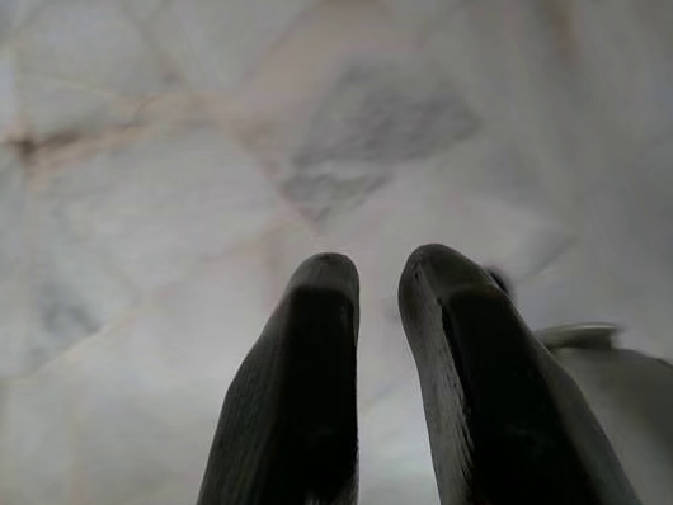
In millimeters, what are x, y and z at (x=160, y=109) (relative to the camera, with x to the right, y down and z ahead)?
(-233, -189, 679)

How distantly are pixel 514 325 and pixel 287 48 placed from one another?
65.4 cm

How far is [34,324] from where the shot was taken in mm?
722

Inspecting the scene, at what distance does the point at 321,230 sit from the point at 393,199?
0.097 metres

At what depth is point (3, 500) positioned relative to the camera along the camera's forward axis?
30.67 inches

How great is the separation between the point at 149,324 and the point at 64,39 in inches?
17.21

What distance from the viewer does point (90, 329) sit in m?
0.699

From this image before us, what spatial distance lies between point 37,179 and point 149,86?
205mm

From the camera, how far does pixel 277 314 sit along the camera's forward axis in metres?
0.076

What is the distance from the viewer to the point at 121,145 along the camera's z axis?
68.7 cm

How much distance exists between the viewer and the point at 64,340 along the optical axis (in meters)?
0.712

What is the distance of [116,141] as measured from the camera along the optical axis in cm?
68.9

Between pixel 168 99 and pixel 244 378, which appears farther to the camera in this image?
pixel 168 99

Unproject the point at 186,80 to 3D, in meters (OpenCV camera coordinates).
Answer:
(-0.199, -0.228, 0.676)

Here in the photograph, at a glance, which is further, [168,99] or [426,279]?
[168,99]

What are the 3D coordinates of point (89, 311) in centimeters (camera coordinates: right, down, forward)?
(-33.1, 7.9, 69.7)

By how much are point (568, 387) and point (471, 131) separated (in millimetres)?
598

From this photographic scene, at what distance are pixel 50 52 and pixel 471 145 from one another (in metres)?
0.617

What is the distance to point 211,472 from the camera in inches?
2.44

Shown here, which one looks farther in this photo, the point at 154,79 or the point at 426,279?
the point at 154,79

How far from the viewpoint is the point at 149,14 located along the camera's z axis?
71.6 centimetres
